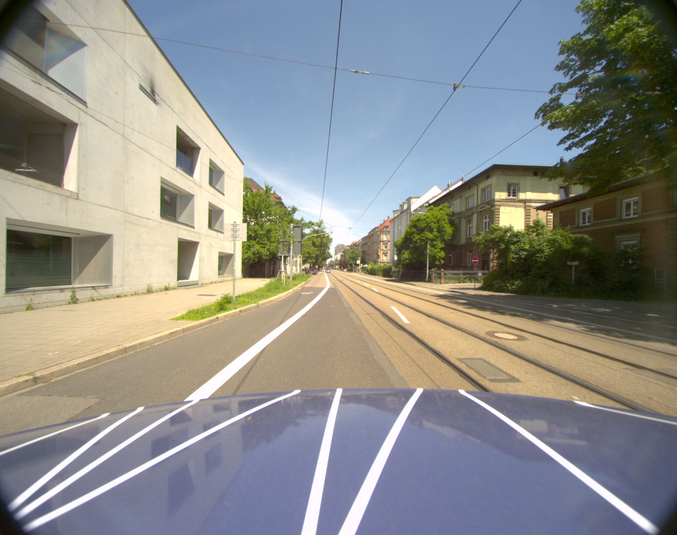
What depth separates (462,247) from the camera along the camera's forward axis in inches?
1304

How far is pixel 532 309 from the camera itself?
10136 millimetres

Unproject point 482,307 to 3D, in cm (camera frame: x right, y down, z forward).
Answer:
(616, 160, 1025)

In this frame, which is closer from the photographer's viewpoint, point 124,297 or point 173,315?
point 173,315

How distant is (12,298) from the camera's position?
6.81m

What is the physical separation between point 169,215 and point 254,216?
16082mm

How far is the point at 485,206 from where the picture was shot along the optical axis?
27915 millimetres

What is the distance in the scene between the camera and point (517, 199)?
26.5m

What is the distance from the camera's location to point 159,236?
12.6 metres

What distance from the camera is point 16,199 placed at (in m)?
6.82

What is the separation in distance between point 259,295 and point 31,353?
29.6 feet

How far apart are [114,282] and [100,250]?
1383mm

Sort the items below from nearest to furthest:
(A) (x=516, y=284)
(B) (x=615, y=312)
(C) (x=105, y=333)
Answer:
(C) (x=105, y=333), (B) (x=615, y=312), (A) (x=516, y=284)

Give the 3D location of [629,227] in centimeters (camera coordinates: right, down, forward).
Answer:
(1875, -277, 1540)

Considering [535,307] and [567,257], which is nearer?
[535,307]

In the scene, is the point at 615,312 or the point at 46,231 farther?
the point at 615,312

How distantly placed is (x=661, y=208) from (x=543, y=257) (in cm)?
643

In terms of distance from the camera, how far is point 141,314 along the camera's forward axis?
7.80m

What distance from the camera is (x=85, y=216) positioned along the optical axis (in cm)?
882

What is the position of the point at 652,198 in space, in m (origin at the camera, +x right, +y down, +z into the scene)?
(18.83, -4.28, 14.31)

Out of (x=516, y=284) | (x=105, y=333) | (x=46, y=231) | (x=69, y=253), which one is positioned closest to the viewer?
(x=105, y=333)

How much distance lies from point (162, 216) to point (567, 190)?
39.2 meters

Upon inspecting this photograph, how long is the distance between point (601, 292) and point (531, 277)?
327 cm
